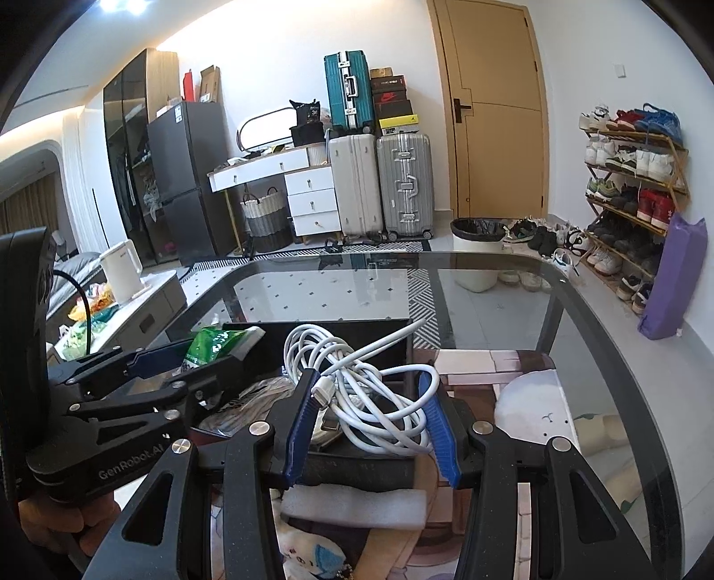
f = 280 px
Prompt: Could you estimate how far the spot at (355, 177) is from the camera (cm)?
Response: The spot at (355, 177) sits about 165.6 cm away.

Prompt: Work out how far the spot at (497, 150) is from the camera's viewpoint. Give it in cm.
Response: Close to 183.0 cm.

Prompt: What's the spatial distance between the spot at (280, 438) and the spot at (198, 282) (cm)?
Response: About 206.8 cm apart.

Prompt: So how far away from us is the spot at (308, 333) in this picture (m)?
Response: It's roughly 0.168 m from the lens.

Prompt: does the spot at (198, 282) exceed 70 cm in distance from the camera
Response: Yes

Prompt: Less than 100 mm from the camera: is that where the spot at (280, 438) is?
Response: Yes

